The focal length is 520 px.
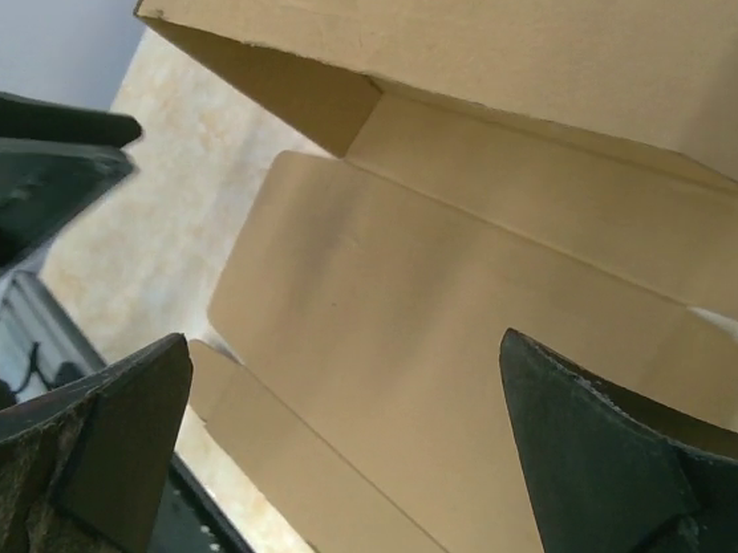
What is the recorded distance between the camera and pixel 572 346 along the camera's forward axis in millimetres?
284

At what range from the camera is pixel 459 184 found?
0.341 meters

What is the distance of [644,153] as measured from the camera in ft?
0.907

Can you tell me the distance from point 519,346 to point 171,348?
90mm

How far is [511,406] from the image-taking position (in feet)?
0.465

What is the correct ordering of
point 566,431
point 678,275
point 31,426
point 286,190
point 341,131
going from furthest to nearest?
point 286,190
point 341,131
point 678,275
point 566,431
point 31,426

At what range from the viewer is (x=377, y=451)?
13.25 inches

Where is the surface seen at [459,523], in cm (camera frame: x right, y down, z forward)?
(5.2, 14.2, 29.9)

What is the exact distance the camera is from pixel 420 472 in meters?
0.318

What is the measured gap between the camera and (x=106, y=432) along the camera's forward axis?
0.314ft

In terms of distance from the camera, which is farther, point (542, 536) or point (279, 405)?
point (279, 405)

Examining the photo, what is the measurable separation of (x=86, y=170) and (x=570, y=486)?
0.243m

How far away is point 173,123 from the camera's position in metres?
0.547

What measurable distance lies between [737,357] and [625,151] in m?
0.118

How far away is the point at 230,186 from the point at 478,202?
0.245 metres

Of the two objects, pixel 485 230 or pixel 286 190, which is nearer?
pixel 485 230

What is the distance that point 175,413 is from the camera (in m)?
0.134

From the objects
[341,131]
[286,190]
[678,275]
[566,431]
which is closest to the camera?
[566,431]

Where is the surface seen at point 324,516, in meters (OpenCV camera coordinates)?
(-0.030, 0.162, 0.348)

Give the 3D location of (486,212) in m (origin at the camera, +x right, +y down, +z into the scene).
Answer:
(0.073, -0.040, 0.327)

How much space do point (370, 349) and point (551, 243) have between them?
135 millimetres

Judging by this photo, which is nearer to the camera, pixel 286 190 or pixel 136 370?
pixel 136 370

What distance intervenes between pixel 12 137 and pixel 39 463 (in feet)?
0.958
